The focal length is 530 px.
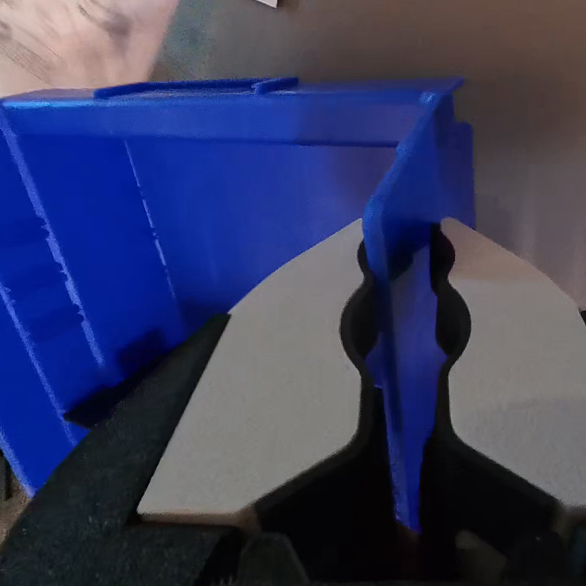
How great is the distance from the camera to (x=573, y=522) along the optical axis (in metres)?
0.058

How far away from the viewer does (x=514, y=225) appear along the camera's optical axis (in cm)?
22.0

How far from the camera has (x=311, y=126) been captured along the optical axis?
0.164 meters

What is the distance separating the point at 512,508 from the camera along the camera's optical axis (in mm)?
64

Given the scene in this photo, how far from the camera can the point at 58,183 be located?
269mm

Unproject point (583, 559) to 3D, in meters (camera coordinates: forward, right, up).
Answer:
(0.057, 0.034, -0.031)

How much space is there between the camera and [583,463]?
0.208ft

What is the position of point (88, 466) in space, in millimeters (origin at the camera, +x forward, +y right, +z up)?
(79, -25, -22)

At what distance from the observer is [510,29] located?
196 millimetres

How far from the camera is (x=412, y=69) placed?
0.228 m

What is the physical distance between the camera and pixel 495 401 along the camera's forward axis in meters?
0.074
